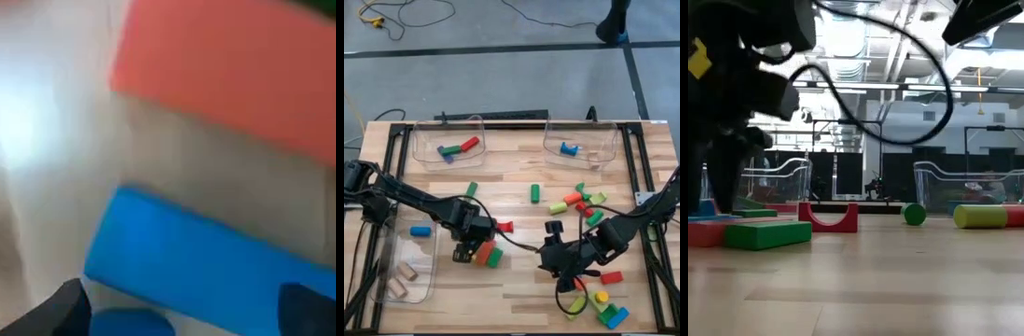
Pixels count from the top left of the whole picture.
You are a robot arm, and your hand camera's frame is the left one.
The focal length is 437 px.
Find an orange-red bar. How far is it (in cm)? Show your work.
Pixel: (298, 84)
Endpoints: (280, 143), (323, 19)
Apparent size = sqrt((323 - 280)^2 + (143 - 19)^2) = 131 px
True size: about 2.8 cm
Depth = focal length * true size / apparent size = 437 * 2.8 / 131 = 9.3 cm
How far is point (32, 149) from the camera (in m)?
0.113
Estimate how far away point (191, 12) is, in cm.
9.4
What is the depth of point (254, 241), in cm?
11.0
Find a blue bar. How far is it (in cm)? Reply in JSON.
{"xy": [226, 274], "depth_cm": 11.0}
